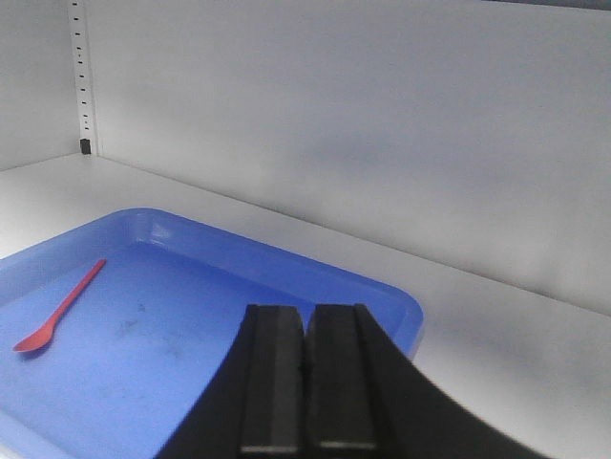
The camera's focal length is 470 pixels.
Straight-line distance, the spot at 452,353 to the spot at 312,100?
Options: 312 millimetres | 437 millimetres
312 millimetres
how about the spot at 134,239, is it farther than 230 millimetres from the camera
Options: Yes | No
Yes
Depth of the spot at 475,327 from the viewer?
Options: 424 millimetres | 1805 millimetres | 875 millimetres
424 millimetres
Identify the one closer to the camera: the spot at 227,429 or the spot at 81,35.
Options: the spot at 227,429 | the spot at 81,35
the spot at 227,429
